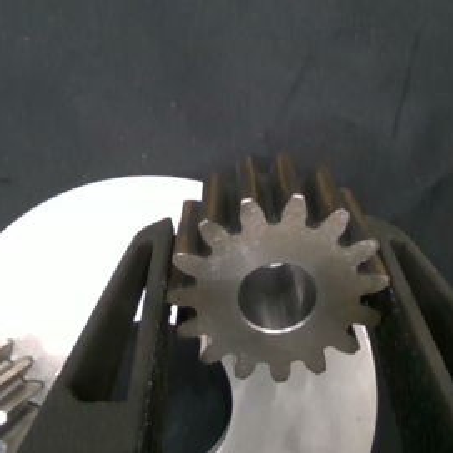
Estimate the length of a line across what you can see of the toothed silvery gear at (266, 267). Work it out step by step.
Actual size ~ 3.9 cm
Endpoints: (175, 256), (387, 282)
Apparent size = sqrt((387 - 175)**2 + (282 - 256)**2) = 214 px
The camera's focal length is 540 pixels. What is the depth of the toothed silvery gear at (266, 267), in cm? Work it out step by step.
Distance from the camera = focal length * actual size / apparent size = 540 * 3.9 / 214 = 9.8 cm
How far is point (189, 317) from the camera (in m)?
0.104
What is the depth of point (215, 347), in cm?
10.4
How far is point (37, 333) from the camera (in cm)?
16.4
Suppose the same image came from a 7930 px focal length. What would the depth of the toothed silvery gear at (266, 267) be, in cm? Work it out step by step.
Distance from the camera = focal length * actual size / apparent size = 7930 * 3.9 / 214 = 144.5 cm
